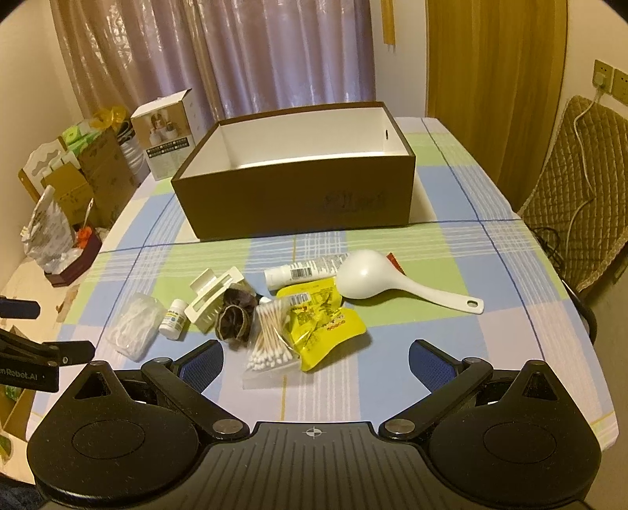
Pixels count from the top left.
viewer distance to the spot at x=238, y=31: 108.6 centimetres
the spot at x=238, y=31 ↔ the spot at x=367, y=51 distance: 67.2 centimetres
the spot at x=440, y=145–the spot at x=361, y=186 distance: 36.7 centimetres
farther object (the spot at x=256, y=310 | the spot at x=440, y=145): The spot at x=440, y=145
